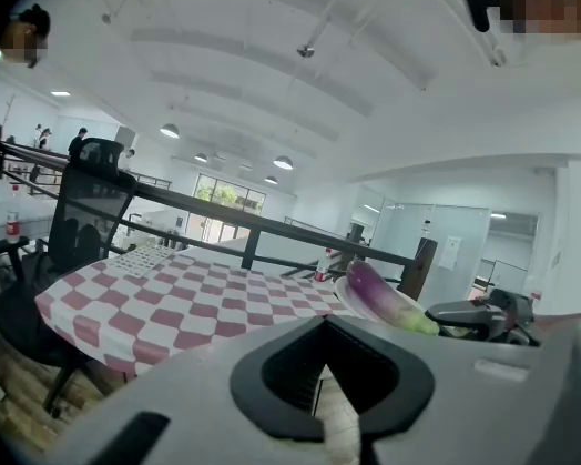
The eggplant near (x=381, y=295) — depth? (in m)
0.177 metres

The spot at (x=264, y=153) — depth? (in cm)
590.2 centimetres

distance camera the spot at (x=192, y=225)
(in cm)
607.9 centimetres

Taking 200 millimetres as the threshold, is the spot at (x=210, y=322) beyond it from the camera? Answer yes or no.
yes

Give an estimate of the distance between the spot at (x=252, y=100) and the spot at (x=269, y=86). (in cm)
77.4 centimetres

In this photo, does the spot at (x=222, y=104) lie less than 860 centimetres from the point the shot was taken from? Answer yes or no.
yes

